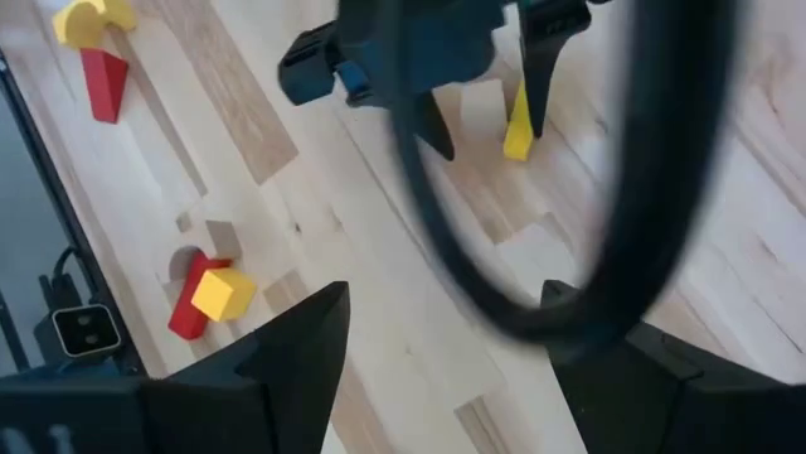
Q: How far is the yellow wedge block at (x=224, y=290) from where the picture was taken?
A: Roughly 30.8 cm
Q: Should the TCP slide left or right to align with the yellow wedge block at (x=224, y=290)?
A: Left
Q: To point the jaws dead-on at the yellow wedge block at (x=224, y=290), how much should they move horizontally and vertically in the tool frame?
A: 14.9 cm to the left, 9.6 cm down
